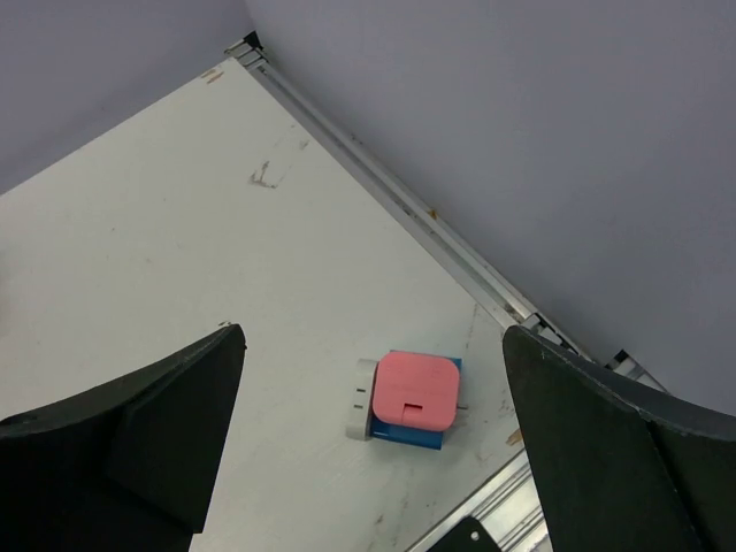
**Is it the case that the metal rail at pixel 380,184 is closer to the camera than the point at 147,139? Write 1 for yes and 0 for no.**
1

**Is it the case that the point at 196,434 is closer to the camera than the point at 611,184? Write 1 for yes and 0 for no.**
1

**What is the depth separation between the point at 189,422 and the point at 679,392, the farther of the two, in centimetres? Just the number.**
27.8

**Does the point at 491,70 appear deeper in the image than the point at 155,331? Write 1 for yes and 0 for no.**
0

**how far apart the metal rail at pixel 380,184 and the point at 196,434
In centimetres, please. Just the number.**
48.0

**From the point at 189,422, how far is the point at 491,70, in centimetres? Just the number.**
32.3

